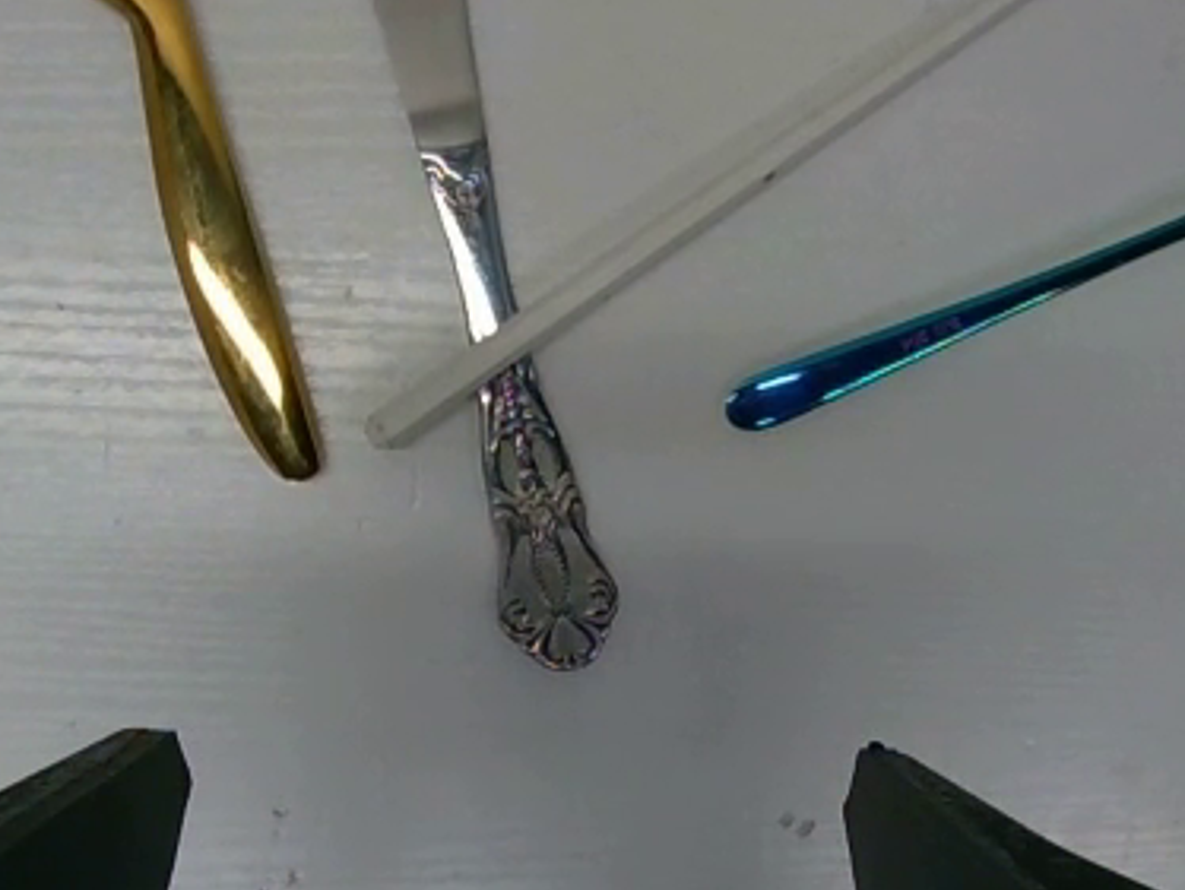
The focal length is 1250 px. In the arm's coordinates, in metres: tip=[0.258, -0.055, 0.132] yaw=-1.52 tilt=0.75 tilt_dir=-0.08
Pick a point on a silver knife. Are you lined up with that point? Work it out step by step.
Silver knife: pixel (562, 600)
Where the gripper would land if lowered straight down: (465, 622)
Error right in the picture: about 0.020 m
Error up in the picture: about 0.005 m
Picture right, in the arm's axes = (cos(yaw), sin(yaw)) = (cos(-1.52), sin(-1.52)) = (0.051, -0.999)
Picture up, in the arm's axes = (-sin(yaw), cos(yaw)) = (0.999, 0.051)
Move = error right * picture right + error up * picture up = 0.020 * (0.051, -0.999) + 0.005 * (0.999, 0.051) = (0.006, -0.020) m
New position = tip + move = (0.258, -0.055) + (0.006, -0.020) = (0.264, -0.075) m
Length of the move = sqrt(0.006^2 + (-0.020)^2) = 0.021 m
Lined up (within 0.02 m)? 0.021 >= 0.02, so no
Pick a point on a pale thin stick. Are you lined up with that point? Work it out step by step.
Pale thin stick: pixel (743, 166)
Where the gripper would land if lowered straight down: (465, 622)
Error right in the picture: about 0.058 m
Error up in the picture: about 0.096 m
Picture right, in the arm's axes = (cos(yaw), sin(yaw)) = (cos(-1.52), sin(-1.52)) = (0.051, -0.999)
Picture up, in the arm's axes = (-sin(yaw), cos(yaw)) = (0.999, 0.051)
Move = error right * picture right + error up * picture up = 0.058 * (0.051, -0.999) + 0.096 * (0.999, 0.051) = (0.099, -0.053) m
New position = tip + move = (0.258, -0.055) + (0.099, -0.053) = (0.357, -0.108) m
Length of the move = sqrt(0.099^2 + (-0.053)^2) = 0.112 m
Lined up (within 0.02 m)? 0.112 >= 0.02, so no
